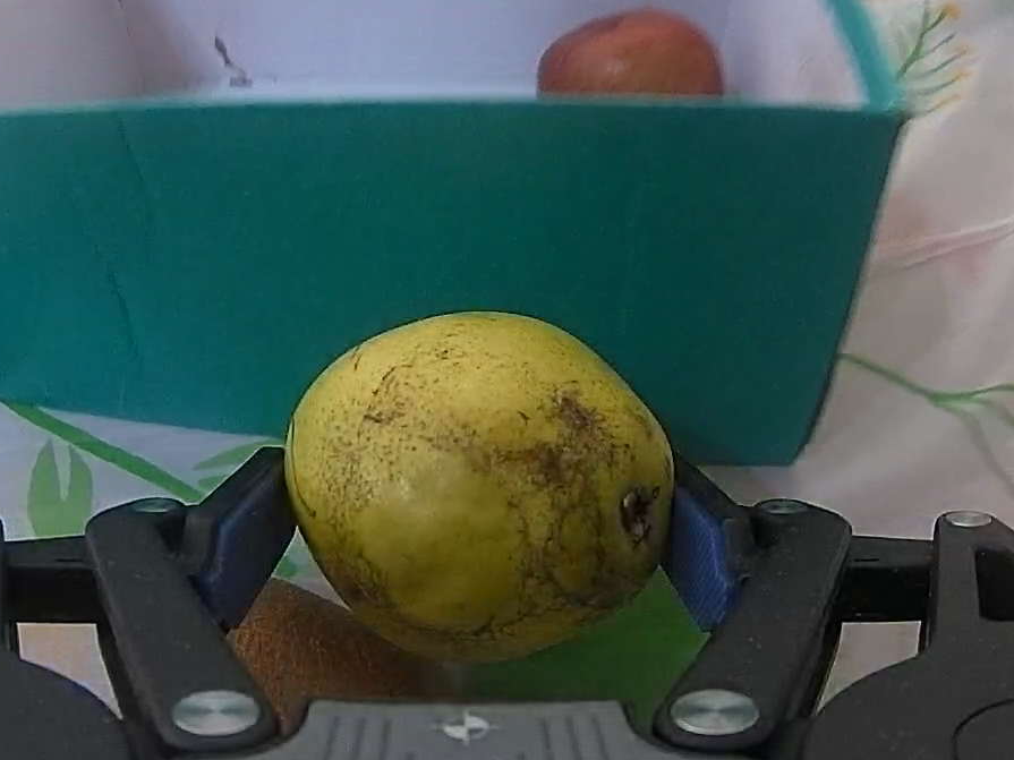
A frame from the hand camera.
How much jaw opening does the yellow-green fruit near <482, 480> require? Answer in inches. 1.9 inches
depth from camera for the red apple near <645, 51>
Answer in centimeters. 28.4 centimeters
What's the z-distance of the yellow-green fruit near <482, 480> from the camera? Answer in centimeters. 10.1 centimeters
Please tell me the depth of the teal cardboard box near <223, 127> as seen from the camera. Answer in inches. 6.3 inches
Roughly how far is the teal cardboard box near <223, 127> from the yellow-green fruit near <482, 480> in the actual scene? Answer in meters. 0.093 meters
